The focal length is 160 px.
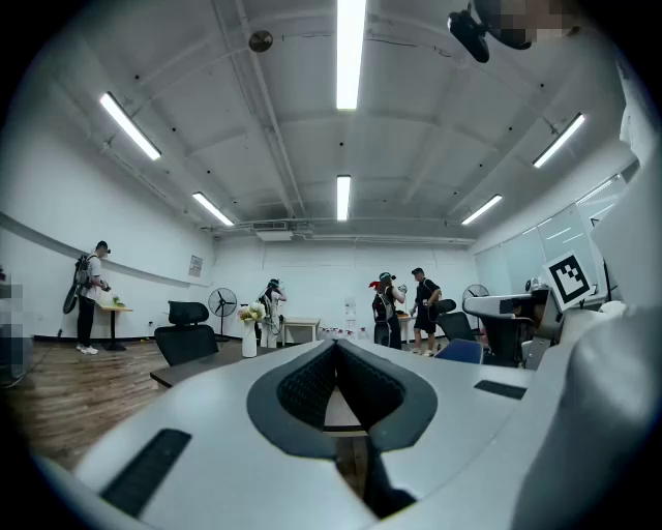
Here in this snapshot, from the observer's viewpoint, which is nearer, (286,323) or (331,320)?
(286,323)

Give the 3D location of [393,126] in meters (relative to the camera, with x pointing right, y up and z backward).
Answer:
(0.993, 2.182, -1.919)

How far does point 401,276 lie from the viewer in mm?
3908

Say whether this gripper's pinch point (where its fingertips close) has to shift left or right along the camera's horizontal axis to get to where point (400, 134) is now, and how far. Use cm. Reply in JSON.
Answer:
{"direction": "right", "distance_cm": 115.1}

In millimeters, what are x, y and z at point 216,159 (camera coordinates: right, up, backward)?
(-2010, 1826, -2083)

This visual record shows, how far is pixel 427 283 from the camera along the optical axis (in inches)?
104.71

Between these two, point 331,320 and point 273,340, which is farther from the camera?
point 331,320

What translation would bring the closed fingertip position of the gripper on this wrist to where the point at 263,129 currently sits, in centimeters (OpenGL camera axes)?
(-96.9, 195.2, -160.1)

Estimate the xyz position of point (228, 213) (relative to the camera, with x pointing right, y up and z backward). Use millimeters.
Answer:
(-2498, 1212, -3301)

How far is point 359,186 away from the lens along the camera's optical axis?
10.773 ft

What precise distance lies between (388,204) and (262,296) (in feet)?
12.28

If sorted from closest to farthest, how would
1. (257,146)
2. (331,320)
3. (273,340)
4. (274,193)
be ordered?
(257,146) < (273,340) < (274,193) < (331,320)

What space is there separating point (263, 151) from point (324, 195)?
1723 mm

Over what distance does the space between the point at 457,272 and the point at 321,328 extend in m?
4.18

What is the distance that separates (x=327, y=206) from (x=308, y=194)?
642 mm

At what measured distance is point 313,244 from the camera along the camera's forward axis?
4.26 m

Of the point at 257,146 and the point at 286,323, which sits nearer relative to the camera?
the point at 257,146

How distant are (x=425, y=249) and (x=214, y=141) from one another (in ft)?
17.62

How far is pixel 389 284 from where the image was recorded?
7.569 ft

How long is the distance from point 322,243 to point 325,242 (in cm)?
9.0

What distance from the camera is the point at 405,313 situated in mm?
3595

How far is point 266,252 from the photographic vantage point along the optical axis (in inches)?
166.80

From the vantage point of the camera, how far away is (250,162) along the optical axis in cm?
230.3

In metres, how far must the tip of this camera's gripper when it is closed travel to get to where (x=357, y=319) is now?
3.79

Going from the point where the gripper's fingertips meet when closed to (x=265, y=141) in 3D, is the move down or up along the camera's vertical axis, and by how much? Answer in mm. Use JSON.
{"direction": "up", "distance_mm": 1868}

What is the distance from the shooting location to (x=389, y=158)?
2.55 metres

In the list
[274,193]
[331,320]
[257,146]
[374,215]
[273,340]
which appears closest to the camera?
[257,146]
